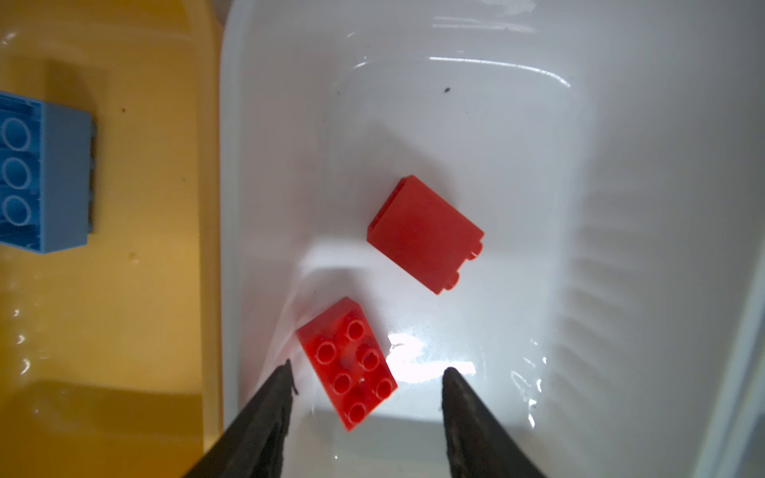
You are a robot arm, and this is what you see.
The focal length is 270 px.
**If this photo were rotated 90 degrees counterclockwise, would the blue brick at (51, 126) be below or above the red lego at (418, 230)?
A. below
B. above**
A

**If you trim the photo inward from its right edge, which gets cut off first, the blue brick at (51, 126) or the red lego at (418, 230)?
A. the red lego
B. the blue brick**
A

